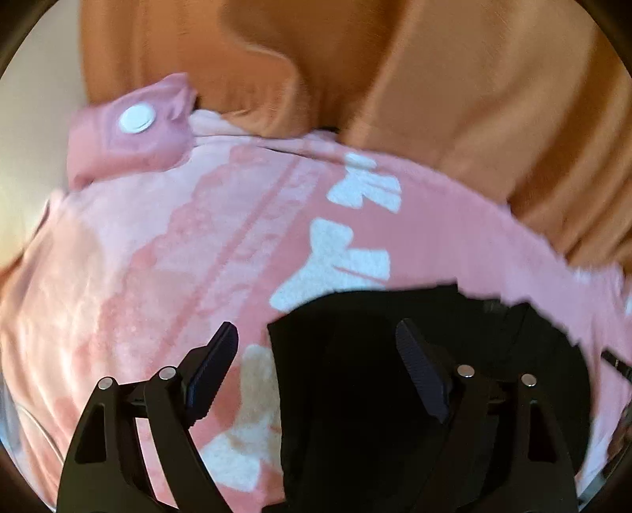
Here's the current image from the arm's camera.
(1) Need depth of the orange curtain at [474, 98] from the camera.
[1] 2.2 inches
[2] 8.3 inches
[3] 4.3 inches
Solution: [2] 8.3 inches
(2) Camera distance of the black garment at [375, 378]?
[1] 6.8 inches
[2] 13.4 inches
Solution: [1] 6.8 inches
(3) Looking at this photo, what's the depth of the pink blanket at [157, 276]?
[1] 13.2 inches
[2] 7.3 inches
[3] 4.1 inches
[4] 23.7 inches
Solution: [2] 7.3 inches
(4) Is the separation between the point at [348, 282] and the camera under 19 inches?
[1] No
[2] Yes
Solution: [2] Yes
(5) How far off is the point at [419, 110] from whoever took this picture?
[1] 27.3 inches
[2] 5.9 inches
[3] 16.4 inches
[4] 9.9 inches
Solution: [4] 9.9 inches
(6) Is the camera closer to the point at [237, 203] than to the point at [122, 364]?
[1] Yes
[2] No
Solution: [2] No
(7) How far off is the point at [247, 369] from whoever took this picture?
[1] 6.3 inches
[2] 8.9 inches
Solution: [1] 6.3 inches
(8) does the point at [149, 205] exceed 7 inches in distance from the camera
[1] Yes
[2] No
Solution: [1] Yes
